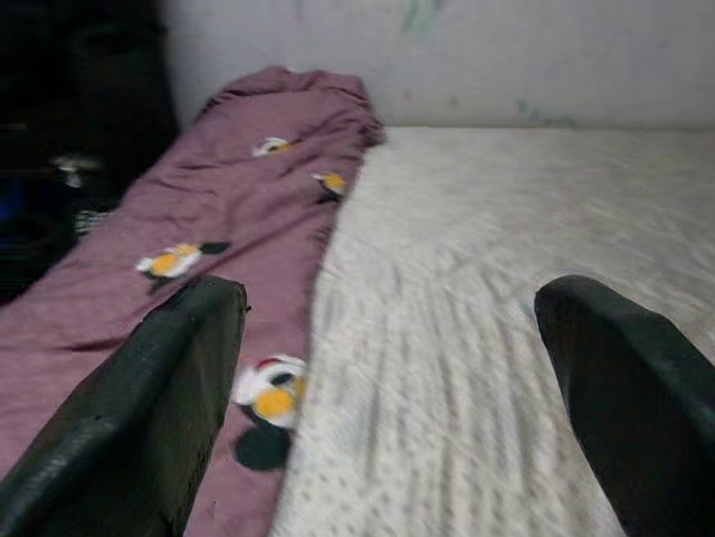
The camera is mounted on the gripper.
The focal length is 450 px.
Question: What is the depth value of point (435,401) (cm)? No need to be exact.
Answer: It's 47 cm away.

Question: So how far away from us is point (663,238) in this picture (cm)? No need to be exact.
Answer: I'd estimate 72 cm.

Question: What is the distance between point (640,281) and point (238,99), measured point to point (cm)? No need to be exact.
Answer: Around 95 cm.

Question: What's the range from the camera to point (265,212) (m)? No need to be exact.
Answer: Approximately 0.76 m.

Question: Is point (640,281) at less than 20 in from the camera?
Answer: no

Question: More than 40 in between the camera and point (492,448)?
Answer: no

